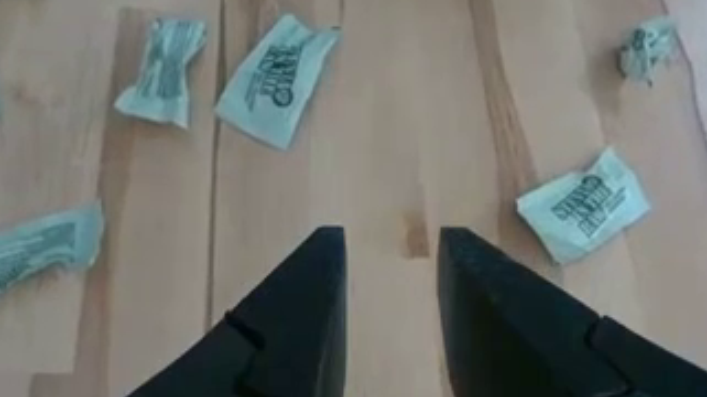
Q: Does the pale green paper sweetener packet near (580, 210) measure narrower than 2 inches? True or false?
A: True.
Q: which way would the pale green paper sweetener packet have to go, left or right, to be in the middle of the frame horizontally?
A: Left.
